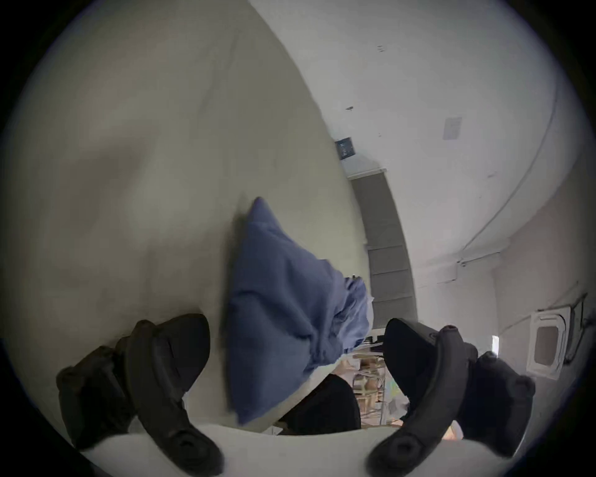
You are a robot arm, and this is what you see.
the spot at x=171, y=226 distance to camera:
76 mm
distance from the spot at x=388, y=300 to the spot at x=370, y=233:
444 mm
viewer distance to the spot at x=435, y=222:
2172 mm
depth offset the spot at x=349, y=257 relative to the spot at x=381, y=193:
-573 mm
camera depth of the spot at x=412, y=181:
1435 mm
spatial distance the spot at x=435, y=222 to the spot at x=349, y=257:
2486 mm
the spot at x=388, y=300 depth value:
900 mm
